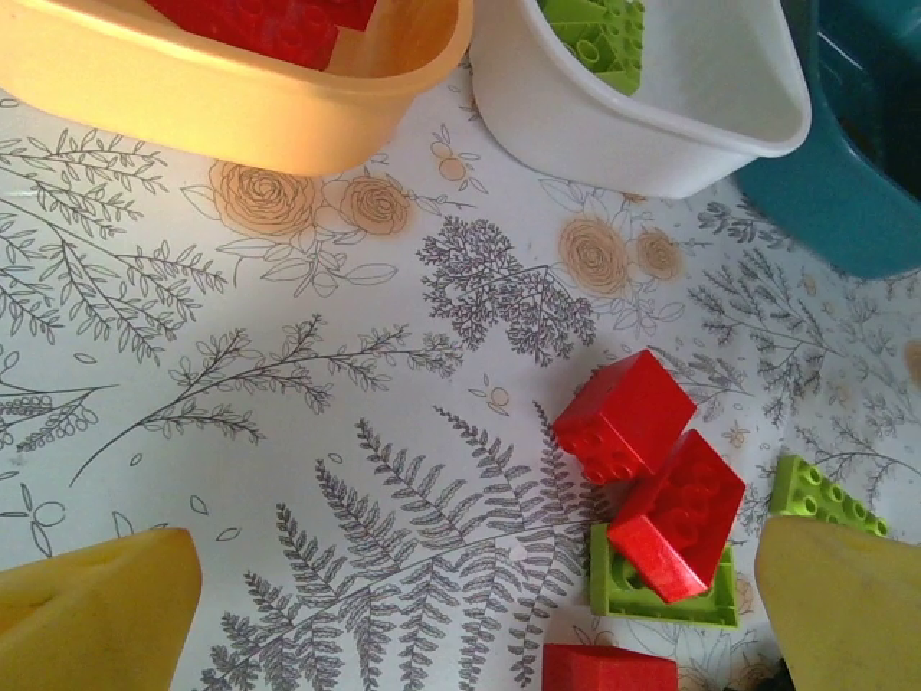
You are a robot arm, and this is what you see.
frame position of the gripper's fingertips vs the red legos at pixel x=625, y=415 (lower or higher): lower
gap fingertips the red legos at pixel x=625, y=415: 12.3 cm
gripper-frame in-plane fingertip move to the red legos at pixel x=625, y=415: right by 5.6 cm and down by 3.9 cm
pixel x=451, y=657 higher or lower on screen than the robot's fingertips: lower
